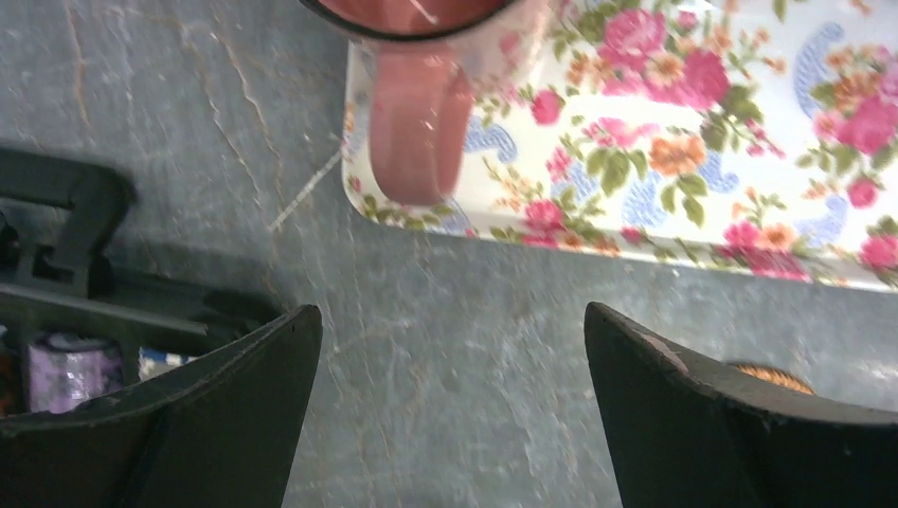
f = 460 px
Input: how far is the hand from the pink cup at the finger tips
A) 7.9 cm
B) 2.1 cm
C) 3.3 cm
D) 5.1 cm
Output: A) 7.9 cm
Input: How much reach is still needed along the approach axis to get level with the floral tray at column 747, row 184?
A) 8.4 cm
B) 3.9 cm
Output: A) 8.4 cm
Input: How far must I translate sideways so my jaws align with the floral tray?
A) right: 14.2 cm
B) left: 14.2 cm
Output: A) right: 14.2 cm
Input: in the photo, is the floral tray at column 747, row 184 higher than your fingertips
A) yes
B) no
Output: A) yes
